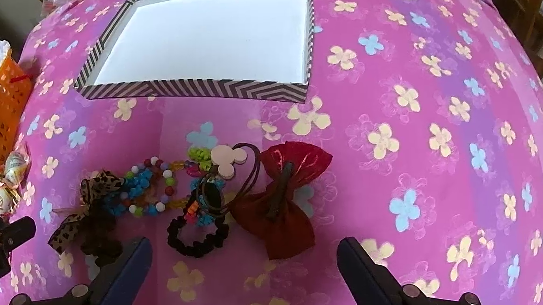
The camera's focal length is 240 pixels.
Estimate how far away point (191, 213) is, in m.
0.215
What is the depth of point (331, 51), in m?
0.268
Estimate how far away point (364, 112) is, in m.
0.238
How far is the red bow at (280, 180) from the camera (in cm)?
22.1
